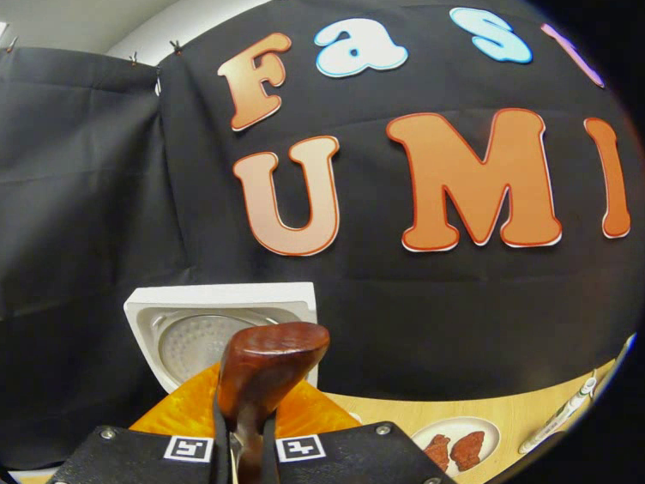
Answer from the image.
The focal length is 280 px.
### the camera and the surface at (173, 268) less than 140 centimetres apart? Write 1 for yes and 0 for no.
1

